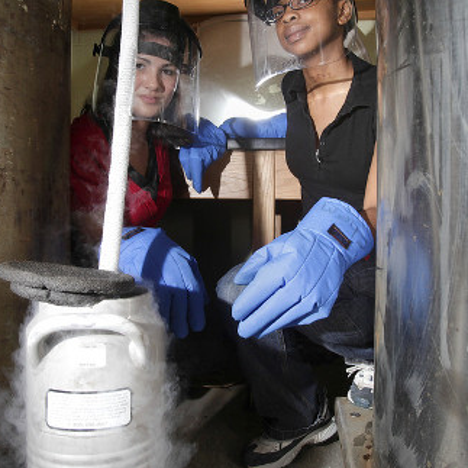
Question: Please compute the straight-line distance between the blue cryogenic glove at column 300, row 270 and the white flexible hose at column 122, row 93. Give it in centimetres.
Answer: 52 cm

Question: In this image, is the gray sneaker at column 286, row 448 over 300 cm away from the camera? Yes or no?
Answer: no

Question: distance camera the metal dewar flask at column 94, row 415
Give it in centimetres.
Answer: 100 cm

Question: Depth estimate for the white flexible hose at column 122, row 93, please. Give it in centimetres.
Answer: 111 cm

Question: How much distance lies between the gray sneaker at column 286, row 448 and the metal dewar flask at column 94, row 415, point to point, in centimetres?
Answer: 64 cm

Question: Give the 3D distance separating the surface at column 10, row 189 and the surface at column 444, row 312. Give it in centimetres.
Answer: 80 cm

